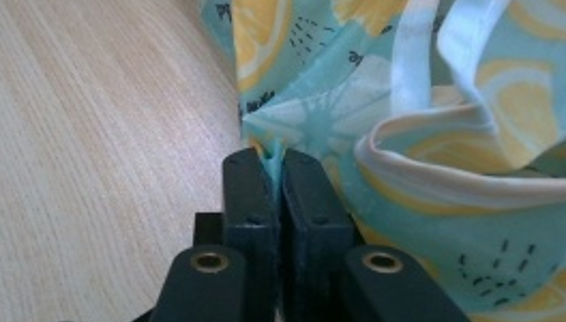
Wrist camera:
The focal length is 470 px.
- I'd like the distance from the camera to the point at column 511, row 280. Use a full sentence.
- From the lens, the point at column 511, row 280 is about 0.100m away.
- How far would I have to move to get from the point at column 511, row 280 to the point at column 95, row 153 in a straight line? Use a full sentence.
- The distance of the point at column 511, row 280 from the point at column 95, row 153 is about 0.115m.
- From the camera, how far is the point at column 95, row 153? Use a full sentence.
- The point at column 95, row 153 appears at a camera distance of 0.140m.
